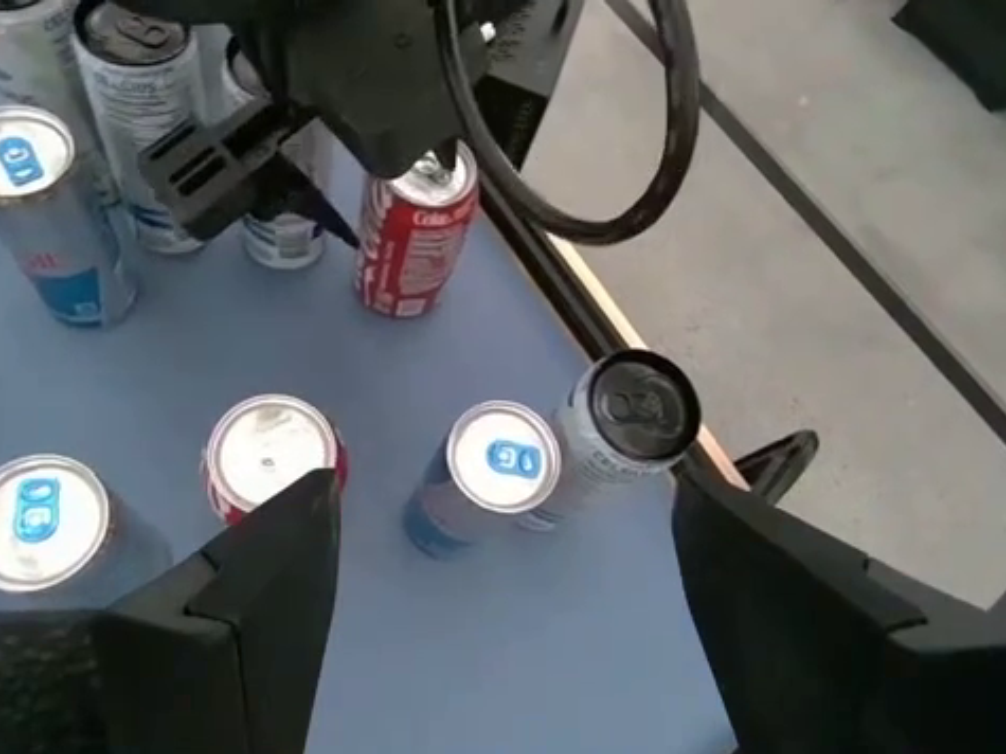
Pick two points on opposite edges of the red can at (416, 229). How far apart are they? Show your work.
True size ≈ 5.9 cm
Endpoints: (362, 223), (465, 235)
Size in the image = √((465 - 362)² + (235 - 223)²) = 104 px
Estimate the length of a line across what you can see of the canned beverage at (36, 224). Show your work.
True size ≈ 5.1 cm
Endpoints: (6, 245), (90, 187)
Size in the image = √((90 - 6)² + (245 - 187)²) = 102 px
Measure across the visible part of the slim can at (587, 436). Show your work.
True size ≈ 4.7 cm
Endpoints: (558, 410), (637, 480)
Size in the image = √((637 - 558)² + (480 - 410)²) = 106 px
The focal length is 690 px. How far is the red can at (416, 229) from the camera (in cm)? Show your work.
Distance = focal length · true size / size in the image = 690 · 5.9 / 104 = 39.1 cm
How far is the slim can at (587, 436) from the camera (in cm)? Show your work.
Distance = focal length · true size / size in the image = 690 · 4.7 / 106 = 30.6 cm
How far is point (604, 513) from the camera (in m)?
0.45
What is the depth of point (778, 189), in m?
1.73
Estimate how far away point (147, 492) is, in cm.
39.6
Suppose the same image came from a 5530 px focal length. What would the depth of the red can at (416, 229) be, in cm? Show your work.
Distance = focal length · true size / size in the image = 5530 · 5.9 / 104 = 313.7 cm
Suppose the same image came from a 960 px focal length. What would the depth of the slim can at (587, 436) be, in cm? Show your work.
Distance = focal length · true size / size in the image = 960 · 4.7 / 106 = 42.6 cm
